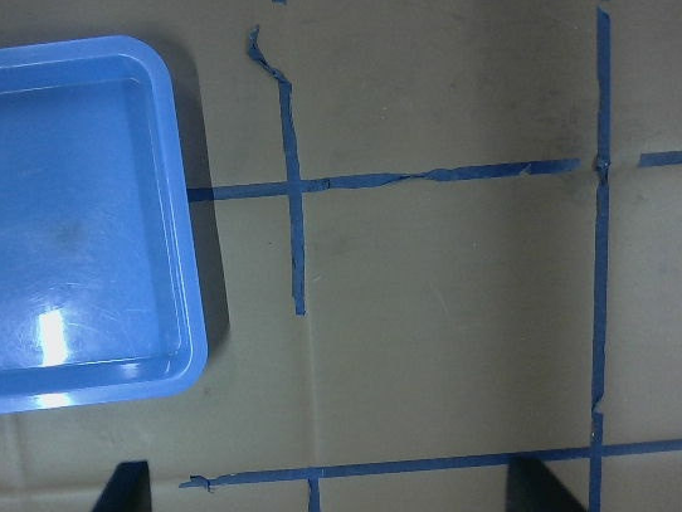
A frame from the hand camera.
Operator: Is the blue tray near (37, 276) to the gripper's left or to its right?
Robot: Left.
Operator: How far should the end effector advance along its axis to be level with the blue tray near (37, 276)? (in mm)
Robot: Approx. 307 mm.
